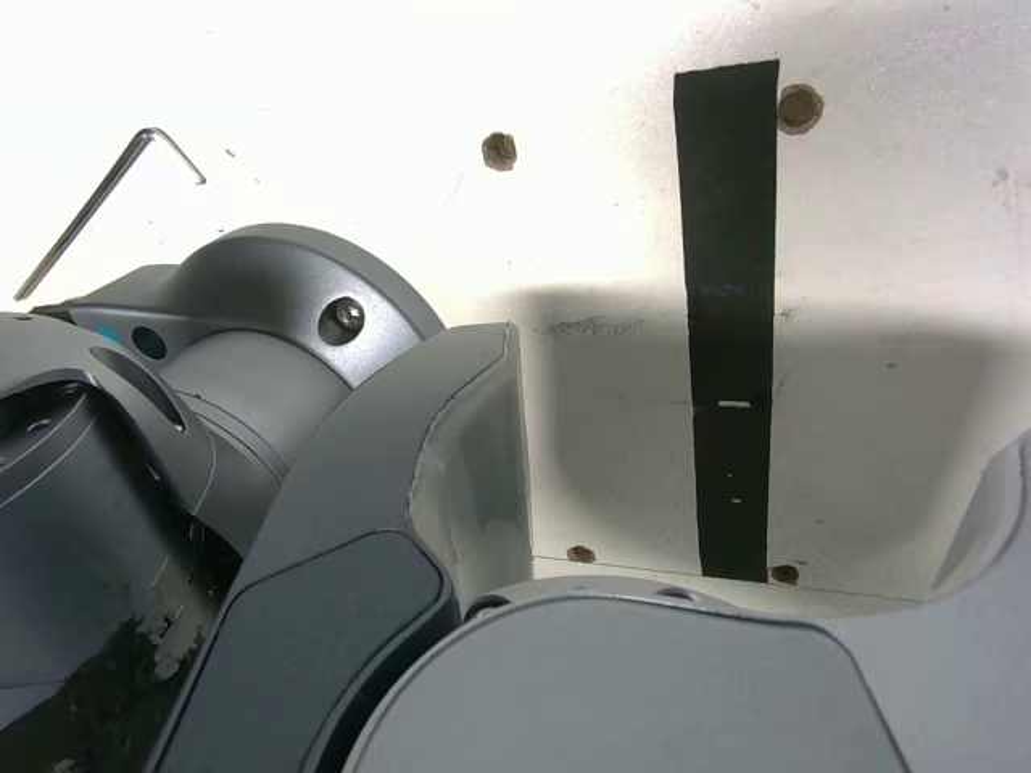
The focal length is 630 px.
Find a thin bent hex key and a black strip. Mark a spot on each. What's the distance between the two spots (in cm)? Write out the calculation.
Thin bent hex key: pixel (92, 206), depth ≈ 19.5 cm
Black strip: pixel (733, 322), depth ≈ 15.3 cm
Offset across the image ≈ 19.0 cm
Depth offset = 19.5 - 15.3 = 4.2 cm
Total distance = sqrt(offset across the image^2 + depth offset^2) = sqrt(19.0^2 + 4.2^2) = 19.5 cm
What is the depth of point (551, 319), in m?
0.17
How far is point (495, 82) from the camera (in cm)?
13.9
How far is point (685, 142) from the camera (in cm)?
13.4
